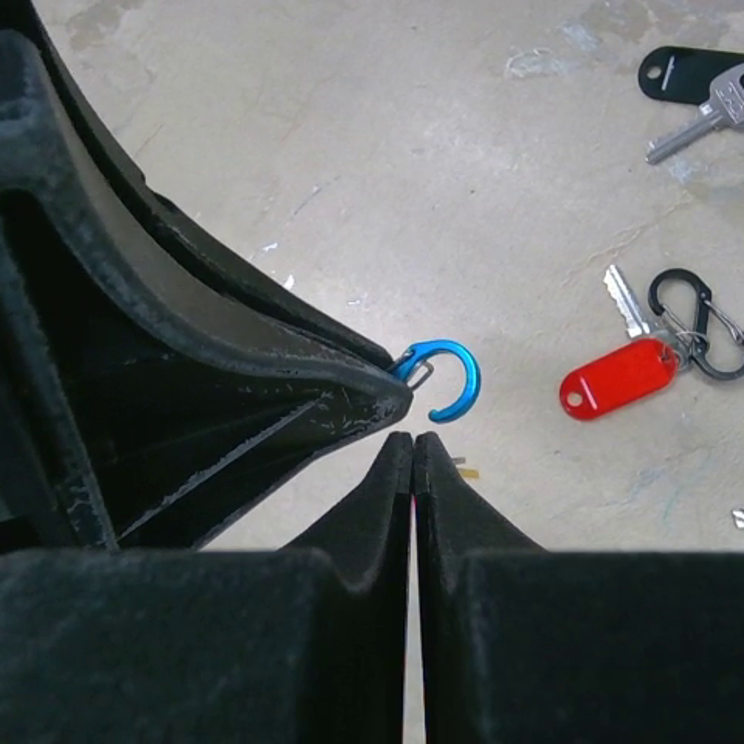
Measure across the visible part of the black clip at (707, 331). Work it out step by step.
True size ≈ 5.2 cm
Edge pixels: (659, 274), (743, 373)
Size in pixels = √((743 - 659)² + (373 - 274)²) = 130 px
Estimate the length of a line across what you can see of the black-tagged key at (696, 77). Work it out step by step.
True size ≈ 2.3 cm
Edge pixels: (694, 104), (699, 50)
Size in pixels = √((699 - 694)² + (104 - 50)²) = 54 px
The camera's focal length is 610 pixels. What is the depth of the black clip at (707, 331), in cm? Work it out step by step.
Distance from the camera = focal length × true size / size in pixels = 610 × 5.2 / 130 = 24.4 cm
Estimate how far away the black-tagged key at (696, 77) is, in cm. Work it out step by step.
Distance from the camera = focal length × true size / size in pixels = 610 × 2.3 / 54 = 26.0 cm
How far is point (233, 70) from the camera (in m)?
0.321
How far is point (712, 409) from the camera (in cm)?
24.3
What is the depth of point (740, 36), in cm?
24.9
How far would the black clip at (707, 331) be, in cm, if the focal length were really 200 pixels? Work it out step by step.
Distance from the camera = focal length × true size / size in pixels = 200 × 5.2 / 130 = 8.0 cm
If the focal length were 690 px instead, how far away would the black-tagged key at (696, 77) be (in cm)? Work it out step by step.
Distance from the camera = focal length × true size / size in pixels = 690 × 2.3 / 54 = 29.4 cm
